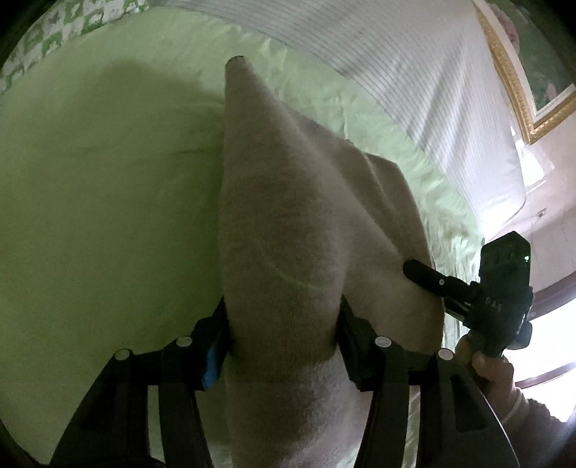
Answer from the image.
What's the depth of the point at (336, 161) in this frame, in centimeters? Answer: 20.7
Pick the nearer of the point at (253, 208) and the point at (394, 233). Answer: point at (253, 208)
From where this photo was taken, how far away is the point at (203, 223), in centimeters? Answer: 16.5
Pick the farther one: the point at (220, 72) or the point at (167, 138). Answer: point at (220, 72)
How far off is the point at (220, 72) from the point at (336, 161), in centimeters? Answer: 19.7
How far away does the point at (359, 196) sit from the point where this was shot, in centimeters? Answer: 20.3
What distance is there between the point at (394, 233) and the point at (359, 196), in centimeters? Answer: 5.1
